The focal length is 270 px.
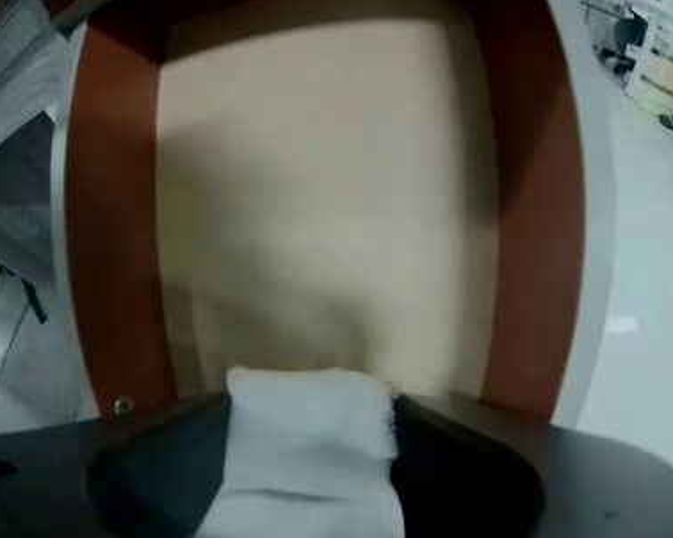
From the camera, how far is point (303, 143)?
12.0 cm

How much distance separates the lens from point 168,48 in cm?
11.8

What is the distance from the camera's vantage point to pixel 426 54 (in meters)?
0.105

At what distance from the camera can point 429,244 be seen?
0.402 feet

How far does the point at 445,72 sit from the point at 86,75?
174 millimetres

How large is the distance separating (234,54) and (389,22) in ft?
0.275

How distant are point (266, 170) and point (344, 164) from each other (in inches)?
1.55

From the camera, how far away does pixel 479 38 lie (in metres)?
0.098

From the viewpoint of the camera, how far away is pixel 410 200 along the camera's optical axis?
0.120 m

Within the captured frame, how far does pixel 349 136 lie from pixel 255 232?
67 mm

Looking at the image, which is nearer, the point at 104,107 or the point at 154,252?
the point at 104,107

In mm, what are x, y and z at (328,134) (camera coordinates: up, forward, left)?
(64, 118, 3)

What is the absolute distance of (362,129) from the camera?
11.6cm

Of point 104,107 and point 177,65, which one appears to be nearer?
point 104,107

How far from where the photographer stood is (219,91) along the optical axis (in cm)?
12.0

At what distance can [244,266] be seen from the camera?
13.6 centimetres

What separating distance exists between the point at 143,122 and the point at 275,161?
87 millimetres

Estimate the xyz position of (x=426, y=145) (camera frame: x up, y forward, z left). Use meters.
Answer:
(0.056, 0.114, -0.042)

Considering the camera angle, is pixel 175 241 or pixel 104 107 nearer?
pixel 104 107

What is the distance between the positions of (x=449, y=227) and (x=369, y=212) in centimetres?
3.8

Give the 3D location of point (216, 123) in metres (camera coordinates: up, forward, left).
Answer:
(0.079, 0.124, 0.064)
